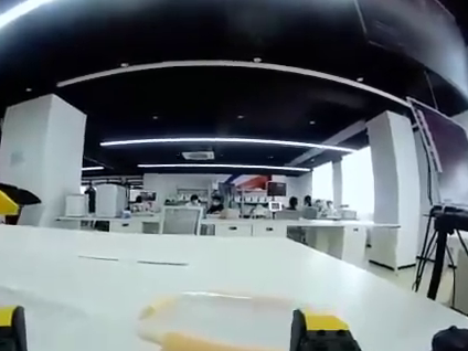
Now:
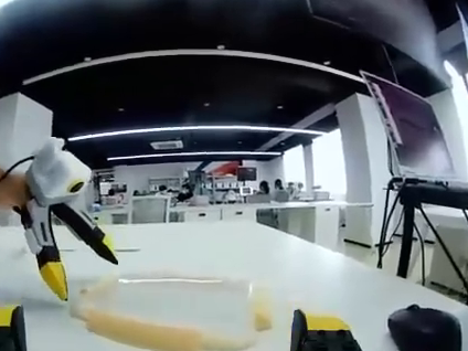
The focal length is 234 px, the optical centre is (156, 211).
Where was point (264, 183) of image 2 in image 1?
[293, 199]
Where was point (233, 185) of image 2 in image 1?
[261, 200]
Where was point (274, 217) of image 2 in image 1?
[301, 235]
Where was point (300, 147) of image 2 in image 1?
[330, 164]
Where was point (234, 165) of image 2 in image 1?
[264, 179]
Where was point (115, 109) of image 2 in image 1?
[149, 117]
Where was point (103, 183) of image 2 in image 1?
[132, 190]
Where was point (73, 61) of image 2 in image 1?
[109, 66]
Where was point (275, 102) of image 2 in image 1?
[307, 117]
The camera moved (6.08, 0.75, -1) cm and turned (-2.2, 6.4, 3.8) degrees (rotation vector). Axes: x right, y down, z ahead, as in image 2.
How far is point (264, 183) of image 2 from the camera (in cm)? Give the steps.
Match in image 1: (293, 199)
Lens distortion: too large to triangulate
Estimated depth ≈ 426.2 cm
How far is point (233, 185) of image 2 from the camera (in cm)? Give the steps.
Match in image 1: (261, 200)
Lens distortion: too large to triangulate
Estimated depth ≈ 515.4 cm
